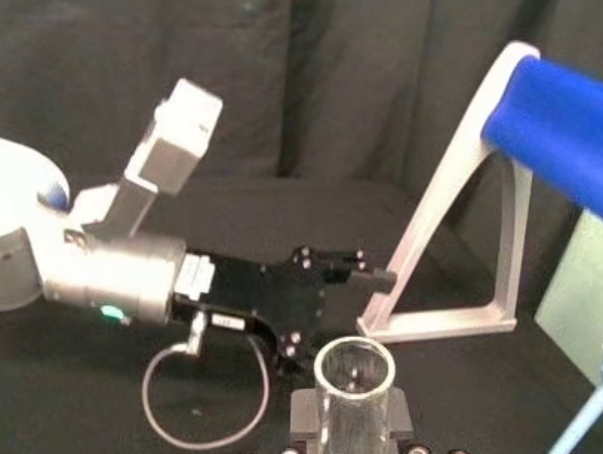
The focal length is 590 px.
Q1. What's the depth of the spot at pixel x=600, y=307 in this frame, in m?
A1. 0.916 m.

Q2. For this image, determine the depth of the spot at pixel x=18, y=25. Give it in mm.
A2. 695 mm.

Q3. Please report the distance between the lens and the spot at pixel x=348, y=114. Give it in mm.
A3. 831 mm.

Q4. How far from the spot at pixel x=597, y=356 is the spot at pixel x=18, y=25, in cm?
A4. 95.2 cm.

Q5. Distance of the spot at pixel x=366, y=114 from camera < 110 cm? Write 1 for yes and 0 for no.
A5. 1

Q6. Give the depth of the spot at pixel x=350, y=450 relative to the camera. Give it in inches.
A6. 5.3 in.

